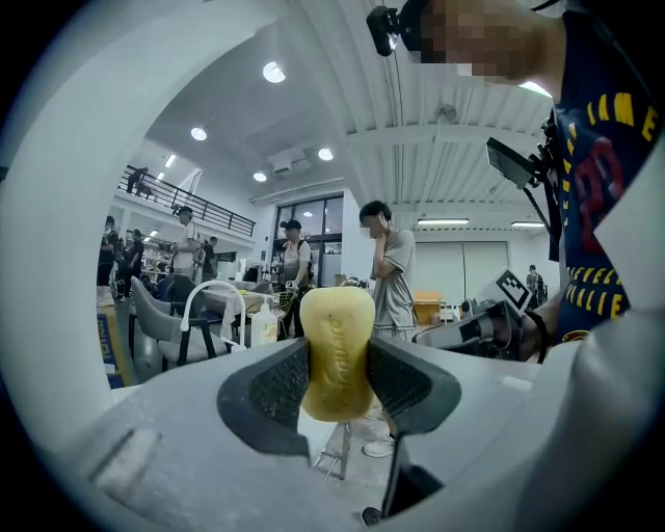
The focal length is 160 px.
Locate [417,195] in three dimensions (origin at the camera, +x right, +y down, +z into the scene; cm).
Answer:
(161.1, -128.8, 269.8)

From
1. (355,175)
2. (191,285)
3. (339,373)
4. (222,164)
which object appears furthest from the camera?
(222,164)

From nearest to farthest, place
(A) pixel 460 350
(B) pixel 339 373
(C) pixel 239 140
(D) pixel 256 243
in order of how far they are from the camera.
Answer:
(B) pixel 339 373, (A) pixel 460 350, (C) pixel 239 140, (D) pixel 256 243

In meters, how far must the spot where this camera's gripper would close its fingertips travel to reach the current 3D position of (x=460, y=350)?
0.17

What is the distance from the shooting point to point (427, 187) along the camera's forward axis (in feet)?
7.88

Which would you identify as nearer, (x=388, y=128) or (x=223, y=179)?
(x=388, y=128)

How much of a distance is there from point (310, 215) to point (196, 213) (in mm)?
4064

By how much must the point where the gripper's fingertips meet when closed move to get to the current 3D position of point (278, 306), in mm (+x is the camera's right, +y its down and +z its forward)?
(-687, 489, 1736)

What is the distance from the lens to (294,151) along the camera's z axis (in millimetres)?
4117

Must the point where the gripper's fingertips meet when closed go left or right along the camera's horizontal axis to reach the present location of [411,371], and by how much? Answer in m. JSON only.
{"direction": "right", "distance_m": 0.025}

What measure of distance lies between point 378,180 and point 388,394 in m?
2.81

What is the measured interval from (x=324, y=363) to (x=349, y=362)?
0.59 inches

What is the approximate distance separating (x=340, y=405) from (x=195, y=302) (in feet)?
5.04

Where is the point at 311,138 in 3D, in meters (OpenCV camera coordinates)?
(-0.630, -3.448, 3.687)

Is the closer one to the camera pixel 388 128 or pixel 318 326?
pixel 318 326

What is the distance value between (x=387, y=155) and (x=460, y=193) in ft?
5.96

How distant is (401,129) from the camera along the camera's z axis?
1345 millimetres

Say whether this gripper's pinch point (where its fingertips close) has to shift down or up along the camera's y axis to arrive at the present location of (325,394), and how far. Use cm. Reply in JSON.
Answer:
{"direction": "down", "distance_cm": 3.1}

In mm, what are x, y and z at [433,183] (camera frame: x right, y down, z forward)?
(1721, -1362, 2271)

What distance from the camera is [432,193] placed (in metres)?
2.57

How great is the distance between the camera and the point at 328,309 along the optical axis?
0.283ft

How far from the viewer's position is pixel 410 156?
176.7cm

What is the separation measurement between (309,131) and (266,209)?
12.764 ft

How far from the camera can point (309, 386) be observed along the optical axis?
88mm

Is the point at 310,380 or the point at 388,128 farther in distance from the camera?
the point at 388,128

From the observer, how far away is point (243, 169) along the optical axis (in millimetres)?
4771

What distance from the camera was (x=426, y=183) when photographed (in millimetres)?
2288
